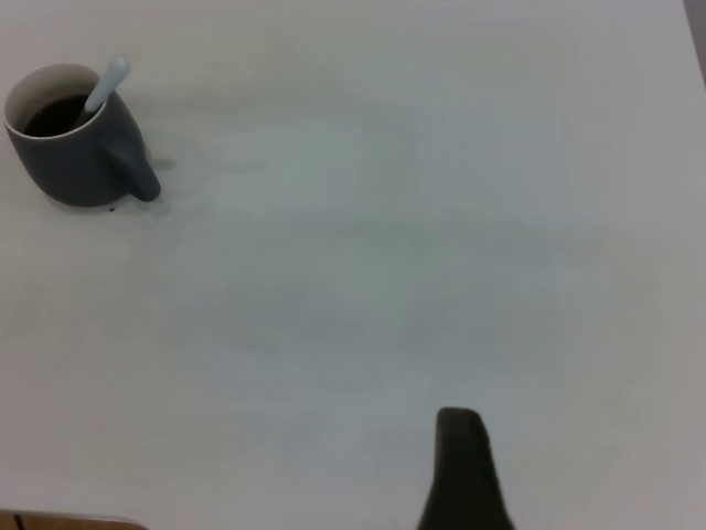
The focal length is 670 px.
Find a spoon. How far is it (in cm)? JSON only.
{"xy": [109, 82], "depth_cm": 50.9}
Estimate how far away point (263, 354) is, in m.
0.509
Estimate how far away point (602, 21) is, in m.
0.685
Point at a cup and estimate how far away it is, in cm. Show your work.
Position in the image: (71, 166)
Opposite edges: (27, 168), (131, 116)
Apparent span = √((131 - 27)² + (168 - 116)²) = 116 px
Actual span ≈ 9.3 cm
Depth = focal length · actual span / apparent span = 670 · 9.3 / 116 = 53.7 cm
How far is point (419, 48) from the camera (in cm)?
67.0
